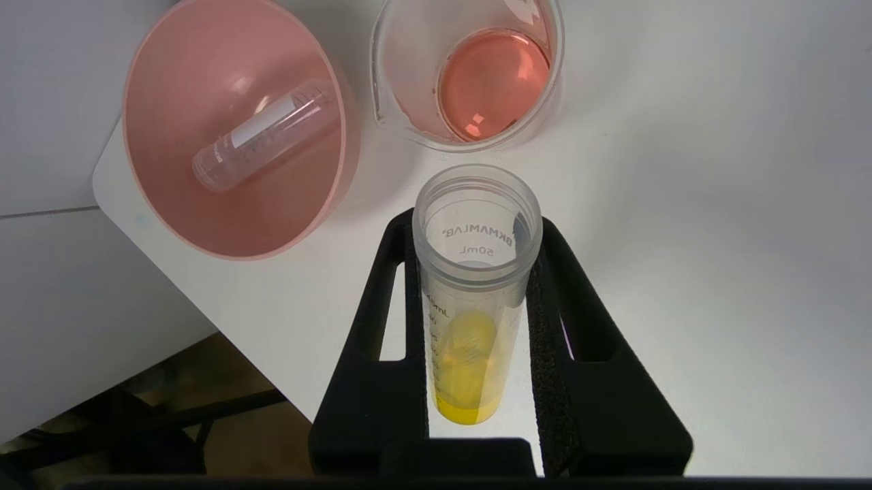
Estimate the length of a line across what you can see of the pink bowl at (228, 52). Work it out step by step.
Physical span ≈ 14.2 cm
Opposite edges: (142, 192), (326, 58)
Apparent span = √((326 − 142)² + (192 − 58)²) = 228 px
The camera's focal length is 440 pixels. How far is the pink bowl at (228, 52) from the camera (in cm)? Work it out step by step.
Depth = focal length × physical span / apparent span = 440 × 14.2 / 228 = 27.4 cm
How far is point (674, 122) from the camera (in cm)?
26.1
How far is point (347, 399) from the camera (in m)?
0.073
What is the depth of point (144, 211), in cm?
37.3
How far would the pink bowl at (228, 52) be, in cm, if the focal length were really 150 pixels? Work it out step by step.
Depth = focal length × physical span / apparent span = 150 × 14.2 / 228 = 9.3 cm
